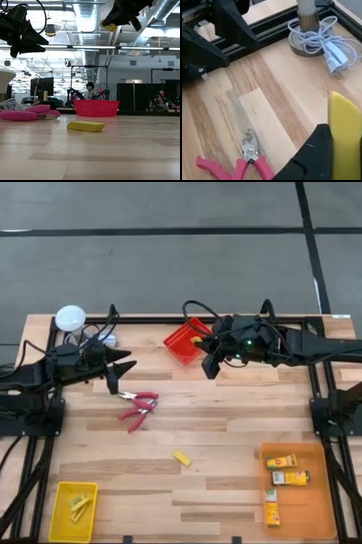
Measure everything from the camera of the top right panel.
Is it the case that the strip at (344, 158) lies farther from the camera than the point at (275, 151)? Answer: no
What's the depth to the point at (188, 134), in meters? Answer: Roughly 0.514 m from the viewpoint.
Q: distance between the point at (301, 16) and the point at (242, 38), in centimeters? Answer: approx 27.4 cm
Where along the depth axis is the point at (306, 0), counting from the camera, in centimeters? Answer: The depth is 51.1 cm.
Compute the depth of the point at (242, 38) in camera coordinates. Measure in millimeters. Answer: Somewhere near 303 mm.
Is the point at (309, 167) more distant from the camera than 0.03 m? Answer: yes
